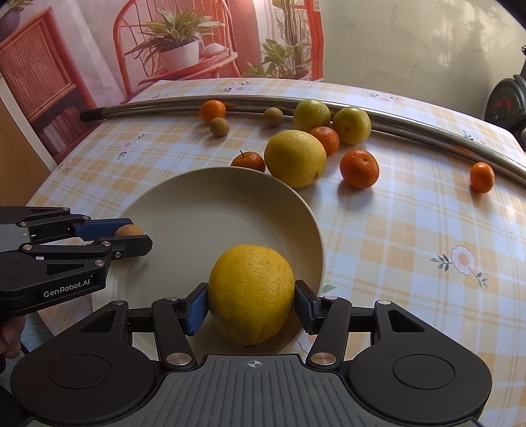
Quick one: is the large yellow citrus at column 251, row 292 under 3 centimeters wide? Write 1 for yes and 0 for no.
0
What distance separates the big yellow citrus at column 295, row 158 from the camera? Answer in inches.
8.0
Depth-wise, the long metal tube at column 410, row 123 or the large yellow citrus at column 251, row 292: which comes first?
large yellow citrus
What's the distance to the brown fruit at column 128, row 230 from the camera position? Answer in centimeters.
19.7
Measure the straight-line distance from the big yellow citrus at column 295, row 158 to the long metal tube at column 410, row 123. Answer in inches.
7.2
